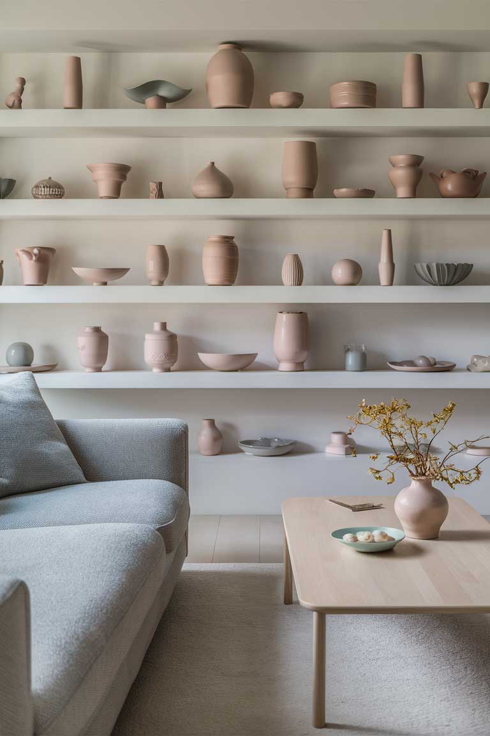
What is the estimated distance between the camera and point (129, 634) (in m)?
1.71

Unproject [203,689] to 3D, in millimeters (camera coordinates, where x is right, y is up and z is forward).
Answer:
(-118, -904, 2066)

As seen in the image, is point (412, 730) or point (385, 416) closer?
point (412, 730)

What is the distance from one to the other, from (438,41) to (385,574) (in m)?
2.98

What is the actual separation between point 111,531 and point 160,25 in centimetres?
272

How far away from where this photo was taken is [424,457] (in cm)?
240

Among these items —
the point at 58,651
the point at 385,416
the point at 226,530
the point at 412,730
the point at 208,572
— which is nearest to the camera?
the point at 58,651

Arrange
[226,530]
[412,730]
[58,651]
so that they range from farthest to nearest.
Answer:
[226,530] → [412,730] → [58,651]

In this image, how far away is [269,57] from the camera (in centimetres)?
404

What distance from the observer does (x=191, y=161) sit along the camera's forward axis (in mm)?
4113

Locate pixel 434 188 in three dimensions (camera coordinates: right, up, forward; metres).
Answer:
(1.06, 1.00, 4.09)

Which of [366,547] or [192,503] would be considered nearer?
[366,547]

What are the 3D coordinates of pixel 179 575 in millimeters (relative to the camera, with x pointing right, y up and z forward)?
(-259, -821, 2908)

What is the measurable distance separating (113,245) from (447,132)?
1.94 metres

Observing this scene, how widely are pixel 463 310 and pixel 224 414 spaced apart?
1477 millimetres

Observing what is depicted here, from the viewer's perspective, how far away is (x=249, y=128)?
3.84m

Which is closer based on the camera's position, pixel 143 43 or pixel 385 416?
pixel 385 416

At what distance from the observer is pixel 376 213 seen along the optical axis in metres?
3.86

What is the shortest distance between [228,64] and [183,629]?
276cm

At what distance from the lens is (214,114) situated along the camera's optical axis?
3.82 m

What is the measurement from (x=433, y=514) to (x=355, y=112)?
7.69ft

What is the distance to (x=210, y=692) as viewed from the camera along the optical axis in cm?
205

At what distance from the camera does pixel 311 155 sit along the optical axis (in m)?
3.88
